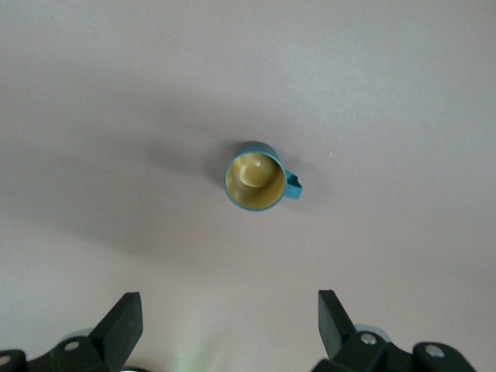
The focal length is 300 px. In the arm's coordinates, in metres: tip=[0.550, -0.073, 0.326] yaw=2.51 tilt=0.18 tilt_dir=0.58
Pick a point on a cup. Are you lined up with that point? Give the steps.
Cup: at (257, 181)
Where the gripper would land: (253, 167)
Error right in the image ≈ 0.006 m
Error up in the image ≈ -0.022 m
Image right, in the arm's axes = (cos(yaw), sin(yaw)) = (cos(2.51), sin(2.51)) = (-0.807, 0.590)
Image up, in the arm's axes = (-sin(yaw), cos(yaw)) = (-0.590, -0.807)
Move = error right × image right + error up × image up = 0.006 × (-0.807, 0.590) + (-0.022) × (-0.590, -0.807) = (0.008, 0.021) m
Target = tip + move = (0.550, -0.073) + (0.008, 0.021) = (0.558, -0.052) m
Length of the move = √(0.008² + 0.021²) = 0.022 m
Lined up (within 0.02 m)? 0.022 ≥ 0.02, so no
